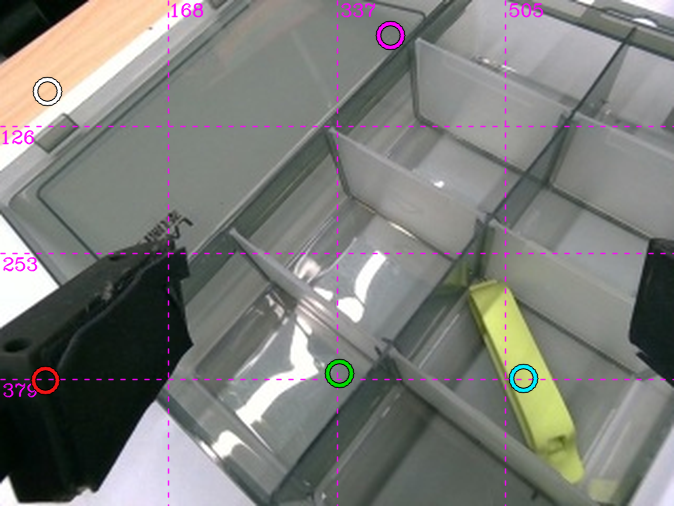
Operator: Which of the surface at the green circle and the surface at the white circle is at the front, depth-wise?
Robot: surface at the green circle
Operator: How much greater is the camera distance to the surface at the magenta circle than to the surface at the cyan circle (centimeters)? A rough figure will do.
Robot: 10
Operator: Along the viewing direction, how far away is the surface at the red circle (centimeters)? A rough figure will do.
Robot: 6
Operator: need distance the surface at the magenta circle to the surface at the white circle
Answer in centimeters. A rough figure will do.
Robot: 22
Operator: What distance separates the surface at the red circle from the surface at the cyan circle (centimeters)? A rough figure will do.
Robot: 12
